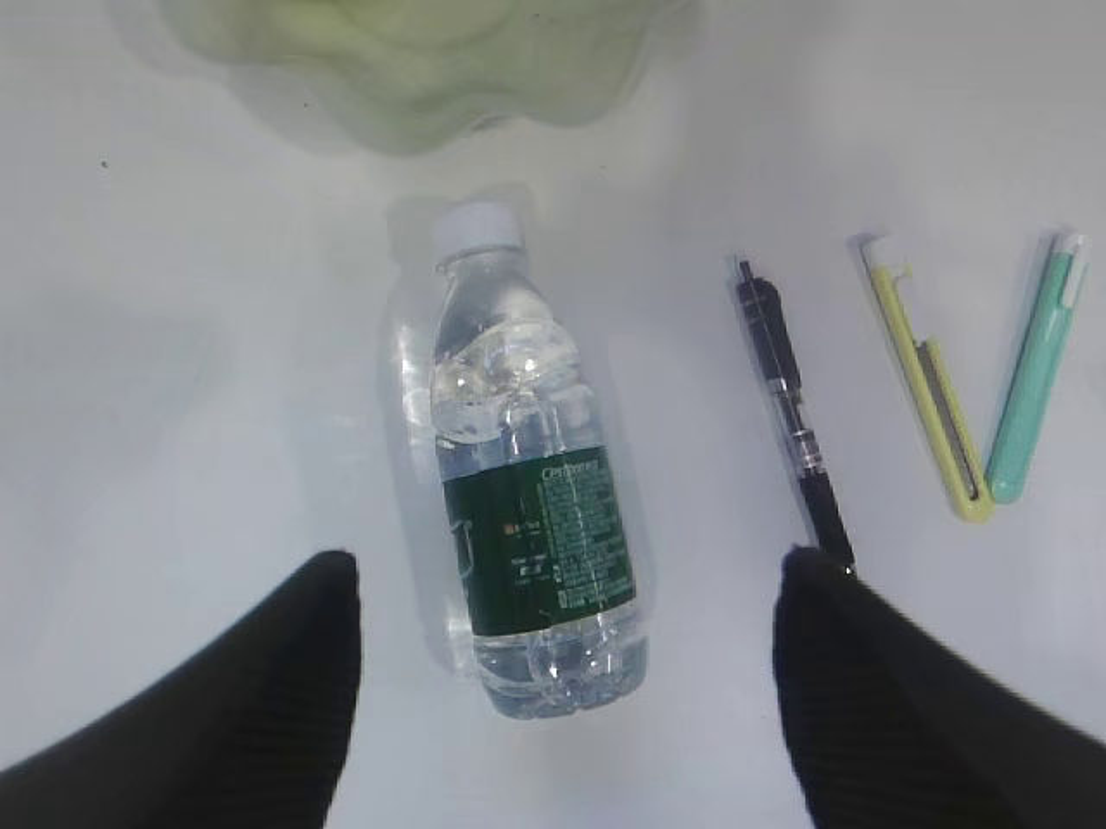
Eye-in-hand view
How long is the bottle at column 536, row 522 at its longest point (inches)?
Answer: Probably 6.9 in.
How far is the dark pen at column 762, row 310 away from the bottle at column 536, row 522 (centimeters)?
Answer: It comes to 14.3 cm.
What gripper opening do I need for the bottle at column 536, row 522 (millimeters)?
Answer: I'd say 56 mm.
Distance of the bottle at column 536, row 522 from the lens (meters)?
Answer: Estimated at 0.274 m.
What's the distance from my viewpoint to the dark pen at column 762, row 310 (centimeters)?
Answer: Around 35.3 cm.
